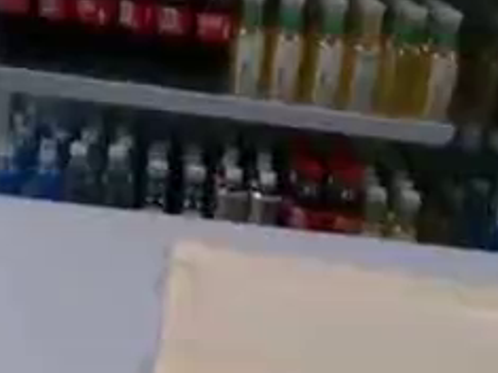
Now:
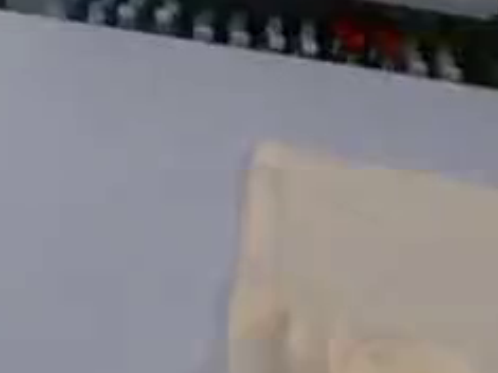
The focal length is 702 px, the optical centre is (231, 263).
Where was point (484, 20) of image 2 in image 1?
[438, 145]
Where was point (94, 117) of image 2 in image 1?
[31, 328]
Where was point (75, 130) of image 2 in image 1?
[7, 349]
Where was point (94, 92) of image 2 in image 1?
[32, 290]
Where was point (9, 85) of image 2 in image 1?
out of view
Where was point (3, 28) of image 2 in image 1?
out of view
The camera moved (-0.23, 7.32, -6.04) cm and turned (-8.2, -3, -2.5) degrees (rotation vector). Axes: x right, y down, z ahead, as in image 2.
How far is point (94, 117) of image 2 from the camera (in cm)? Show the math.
Same point in image 1: (31, 328)
Lens distortion: small
Corrected for the turn = (31, 328) rotated by (8.2, 3, 2.5) degrees = (70, 219)
Parallax in y = 219 - 117 = 102 px
Pixels from centre = 219 - 263 = -44 px
Depth = (focal length × move down - pixels from centre × move ahead) / parallax = (702 × 7.32 - (-44) × (-6.04)) / 102 = (5138.64 - 265.76) / 102 = 4872.88 / 102 = 47.8 cm
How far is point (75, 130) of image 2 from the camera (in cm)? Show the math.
Same point in image 1: (7, 349)
Lens distortion: small
Corrected for the turn = (7, 349) rotated by (8.2, 3, 2.5) degrees = (47, 239)
Parallax in y = 239 - 130 = 109 px
Pixels from centre = 239 - 263 = -24 px
Depth = (focal length × move down - pixels from centre × move ahead) / parallax = (702 × 7.32 - (-24) × (-6.04)) / 109 = (5138.64 - 144.96) / 109 = 4993.68 / 109 = 45.8 cm
